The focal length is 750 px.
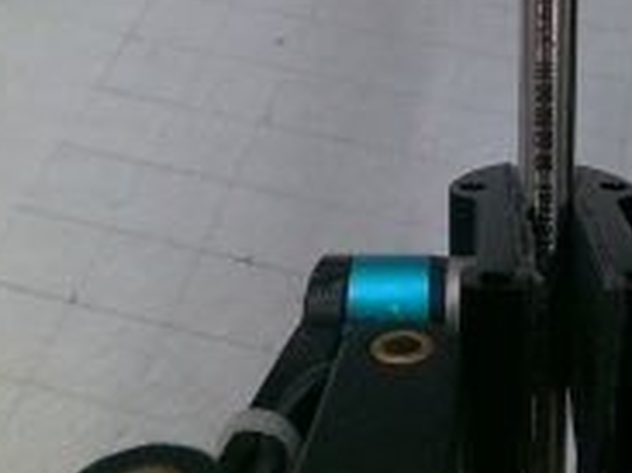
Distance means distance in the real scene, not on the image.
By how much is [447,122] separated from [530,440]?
127 mm

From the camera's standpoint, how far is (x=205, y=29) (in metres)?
0.22

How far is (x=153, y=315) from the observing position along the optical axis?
18.3 centimetres

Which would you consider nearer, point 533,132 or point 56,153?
point 533,132

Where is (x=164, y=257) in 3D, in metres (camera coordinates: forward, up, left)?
(0.190, -0.005, 0.035)

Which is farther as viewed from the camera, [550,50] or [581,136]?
[581,136]

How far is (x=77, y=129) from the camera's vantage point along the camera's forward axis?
0.21m

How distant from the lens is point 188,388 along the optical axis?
0.569 feet

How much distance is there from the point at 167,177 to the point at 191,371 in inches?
2.06

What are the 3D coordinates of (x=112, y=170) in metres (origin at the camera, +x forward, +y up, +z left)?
(0.204, 0.017, 0.050)

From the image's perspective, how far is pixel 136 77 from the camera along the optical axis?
0.715 ft

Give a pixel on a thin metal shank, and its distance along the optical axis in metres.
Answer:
[547,39], 0.086 metres

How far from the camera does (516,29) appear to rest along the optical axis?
211 millimetres

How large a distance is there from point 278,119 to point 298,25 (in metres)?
0.03

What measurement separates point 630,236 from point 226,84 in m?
0.15

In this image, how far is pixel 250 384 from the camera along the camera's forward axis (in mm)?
172

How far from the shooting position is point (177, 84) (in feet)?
0.70
